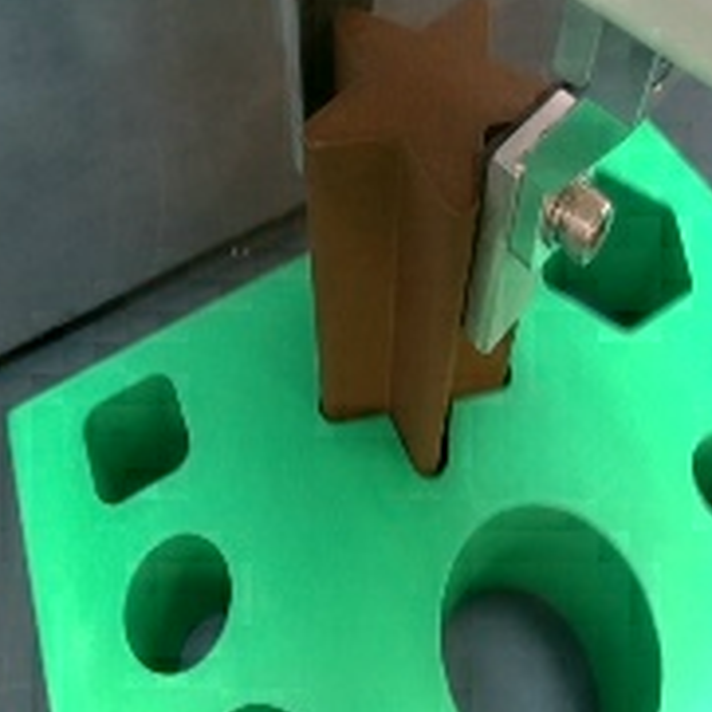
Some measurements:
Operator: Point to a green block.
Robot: (308, 556)
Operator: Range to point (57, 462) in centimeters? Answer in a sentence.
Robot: Point (57, 462) sits about 17.2 centimetres away.
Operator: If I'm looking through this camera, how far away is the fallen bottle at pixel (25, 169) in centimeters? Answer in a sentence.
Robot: I'd need a view that shows the fallen bottle, and this one doesn't.
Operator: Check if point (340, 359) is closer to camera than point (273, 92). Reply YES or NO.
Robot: YES.
